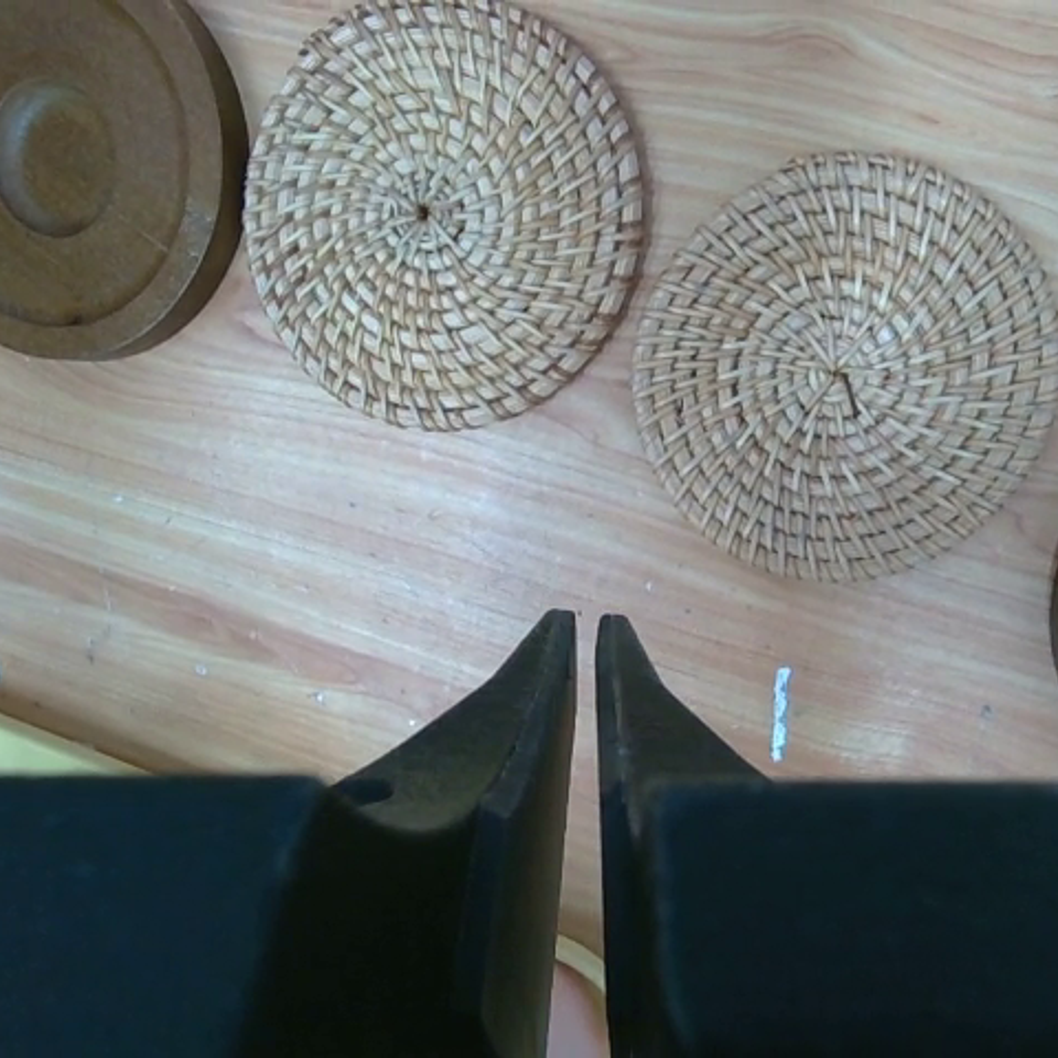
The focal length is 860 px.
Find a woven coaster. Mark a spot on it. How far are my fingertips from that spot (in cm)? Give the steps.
Where the fingertips would meet: pixel (584, 636), depth ≈ 14.9 cm
Woven coaster: pixel (845, 373), depth ≈ 20.1 cm
Ahead = object depth − fingertip depth = 20.1 − 14.9 = 5.2 cm
Right of the fingertips ≈ 5.9 cm
Down from the fingertips ≈ -5.5 cm
Total distance = √(ahead² + right² + down²) = √(5.2² + 5.9² + (-5.5)²) = 9.6 cm
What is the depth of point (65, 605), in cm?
26.4
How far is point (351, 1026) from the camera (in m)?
0.044
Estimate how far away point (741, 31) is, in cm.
19.8
